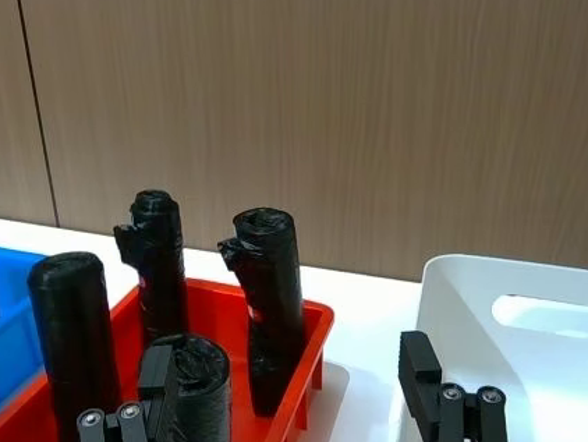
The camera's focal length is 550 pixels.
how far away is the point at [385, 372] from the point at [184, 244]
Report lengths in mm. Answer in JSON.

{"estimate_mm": 321}

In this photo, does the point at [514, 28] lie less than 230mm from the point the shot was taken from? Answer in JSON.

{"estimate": false}

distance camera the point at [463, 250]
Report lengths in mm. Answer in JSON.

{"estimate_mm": 612}

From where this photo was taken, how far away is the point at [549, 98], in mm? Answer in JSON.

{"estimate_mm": 522}

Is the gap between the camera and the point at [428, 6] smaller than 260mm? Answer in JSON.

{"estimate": false}

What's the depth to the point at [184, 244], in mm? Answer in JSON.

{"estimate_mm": 707}

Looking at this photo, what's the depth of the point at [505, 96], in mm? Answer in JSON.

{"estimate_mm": 532}

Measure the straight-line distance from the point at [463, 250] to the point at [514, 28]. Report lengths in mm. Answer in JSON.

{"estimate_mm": 237}

